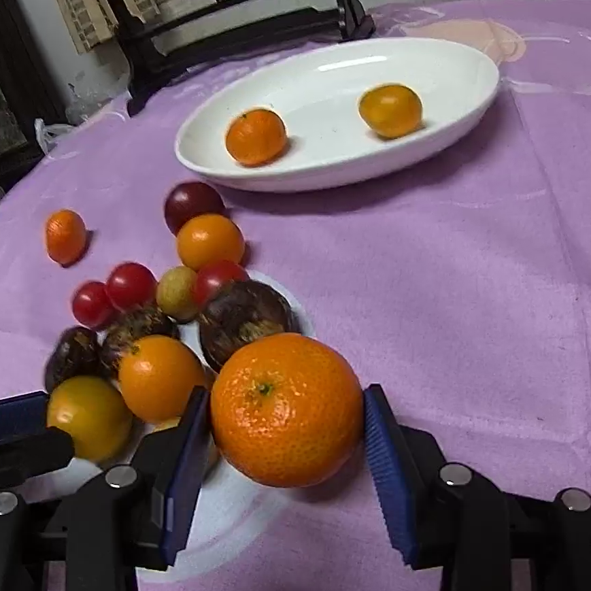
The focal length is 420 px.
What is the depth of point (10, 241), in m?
0.383
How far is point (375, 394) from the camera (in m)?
0.112
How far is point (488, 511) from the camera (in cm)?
6.2
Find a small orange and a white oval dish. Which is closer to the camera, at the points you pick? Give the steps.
Small orange: at (256, 139), depth ≈ 27.2 cm
White oval dish: at (316, 90), depth ≈ 36.5 cm
Comparison: 27.2 < 36.5
Answer: small orange
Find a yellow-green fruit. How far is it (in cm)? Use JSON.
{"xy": [90, 409], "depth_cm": 16.1}
